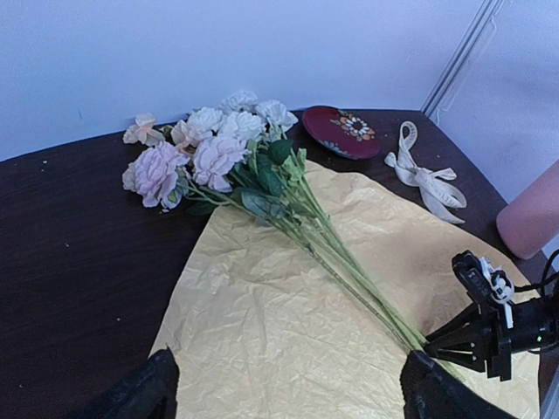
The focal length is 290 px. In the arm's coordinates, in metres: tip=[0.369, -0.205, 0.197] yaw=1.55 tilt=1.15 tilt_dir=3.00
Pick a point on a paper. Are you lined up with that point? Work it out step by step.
Paper: at (268, 340)
Spot straight below the gripper: (236, 403)
Error right in the image ~ 0.028 m
Error up in the image ~ 0.067 m
Image right, in the arm's axes = (cos(yaw), sin(yaw)) = (cos(1.55), sin(1.55)) = (0.021, 1.000)
Image up, in the arm's axes = (-sin(yaw), cos(yaw)) = (-1.000, 0.021)
Move = error right * image right + error up * image up = 0.028 * (0.021, 1.000) + 0.067 * (-1.000, 0.021) = (-0.066, 0.029) m
Goal = tip + move = (0.369, -0.205) + (-0.066, 0.029) = (0.303, -0.176) m
Length of the move = sqrt((-0.066)**2 + 0.029**2) = 0.072 m
Lined up (within 0.02 m)? 0.072 >= 0.02, so no
